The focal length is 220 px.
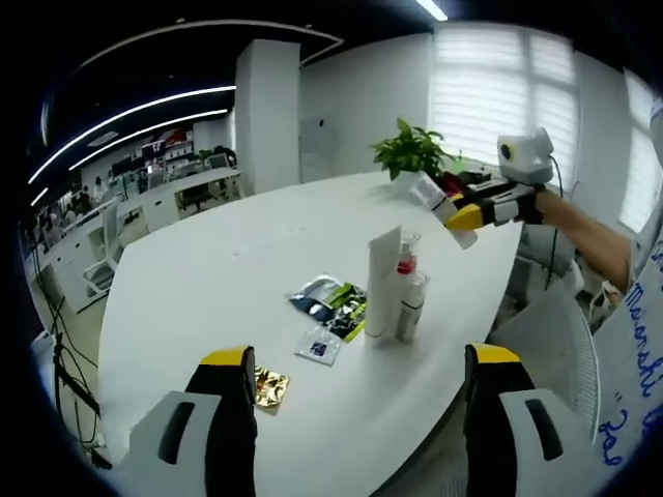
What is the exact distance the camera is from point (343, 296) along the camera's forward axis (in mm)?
418

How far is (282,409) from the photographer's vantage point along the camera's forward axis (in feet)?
0.731

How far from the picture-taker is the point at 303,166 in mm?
3510

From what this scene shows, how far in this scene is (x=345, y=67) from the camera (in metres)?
2.284

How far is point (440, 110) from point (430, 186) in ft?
7.704

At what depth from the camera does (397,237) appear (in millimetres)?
253

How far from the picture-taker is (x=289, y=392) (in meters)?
0.247

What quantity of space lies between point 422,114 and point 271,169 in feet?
6.601

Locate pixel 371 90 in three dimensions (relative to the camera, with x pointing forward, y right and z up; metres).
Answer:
(2.238, 0.232, 2.099)

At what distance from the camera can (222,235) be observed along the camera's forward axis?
656mm

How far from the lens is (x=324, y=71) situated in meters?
2.506

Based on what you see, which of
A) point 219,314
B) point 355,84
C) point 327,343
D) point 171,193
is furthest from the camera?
point 355,84

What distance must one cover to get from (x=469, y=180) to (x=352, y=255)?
1180mm

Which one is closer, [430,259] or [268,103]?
[430,259]

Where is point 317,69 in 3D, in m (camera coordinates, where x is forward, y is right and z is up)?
(2.563, -0.575, 2.960)

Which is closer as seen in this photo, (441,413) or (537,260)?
(441,413)

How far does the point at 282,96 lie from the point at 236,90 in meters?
0.732

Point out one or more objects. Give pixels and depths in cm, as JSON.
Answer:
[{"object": "gold sachet", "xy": [270, 387], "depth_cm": 24.8}, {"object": "white table", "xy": [227, 269], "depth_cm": 48.8}, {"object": "standing white tube", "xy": [380, 287], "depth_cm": 25.3}]
